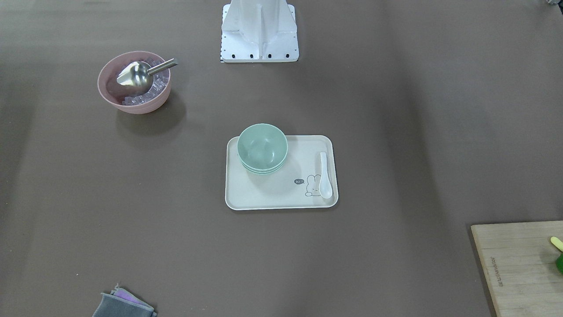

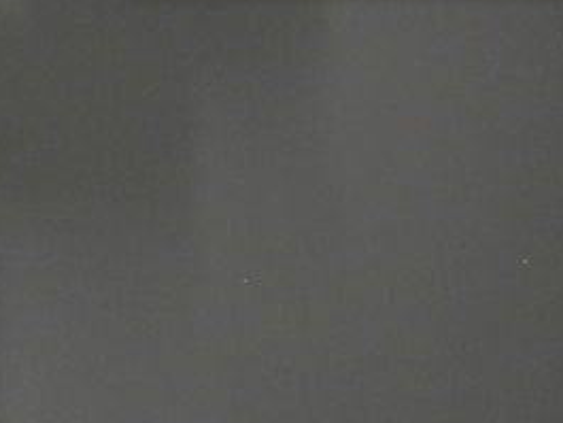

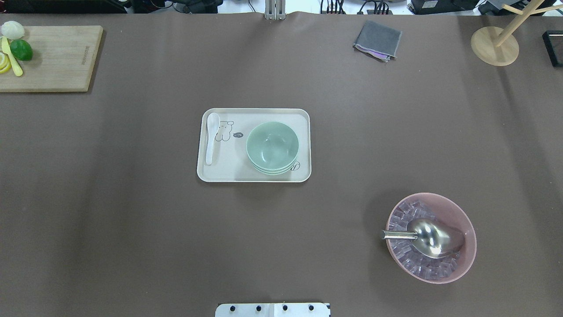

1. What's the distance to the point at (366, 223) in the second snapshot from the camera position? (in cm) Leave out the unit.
36.3
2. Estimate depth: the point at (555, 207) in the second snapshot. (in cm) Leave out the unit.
36.4
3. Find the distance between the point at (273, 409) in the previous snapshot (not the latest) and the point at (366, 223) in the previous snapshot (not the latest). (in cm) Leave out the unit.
7.4
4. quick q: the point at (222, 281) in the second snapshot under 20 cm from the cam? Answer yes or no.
no
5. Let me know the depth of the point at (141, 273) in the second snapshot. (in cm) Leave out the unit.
36.2
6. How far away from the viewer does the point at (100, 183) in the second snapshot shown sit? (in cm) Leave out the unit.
36.1
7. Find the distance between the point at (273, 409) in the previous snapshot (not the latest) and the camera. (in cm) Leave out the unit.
36.4
